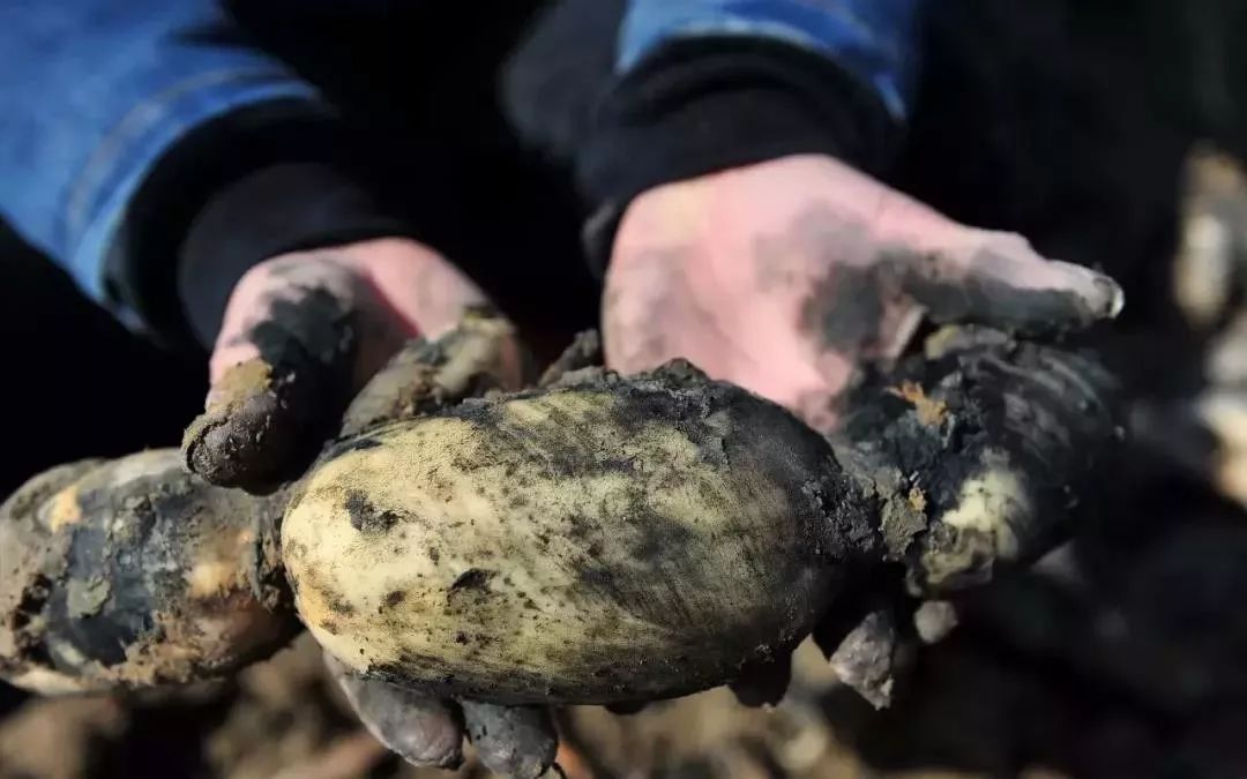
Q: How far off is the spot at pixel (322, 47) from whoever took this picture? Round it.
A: 26 in.
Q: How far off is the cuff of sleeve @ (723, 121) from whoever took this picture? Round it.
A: 21 in.
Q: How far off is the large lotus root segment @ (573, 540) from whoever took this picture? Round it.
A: 15 in.
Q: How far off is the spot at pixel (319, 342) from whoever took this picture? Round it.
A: 19 in.
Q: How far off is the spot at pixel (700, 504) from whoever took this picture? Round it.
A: 16 in.
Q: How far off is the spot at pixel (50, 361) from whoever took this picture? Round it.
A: 28 in.
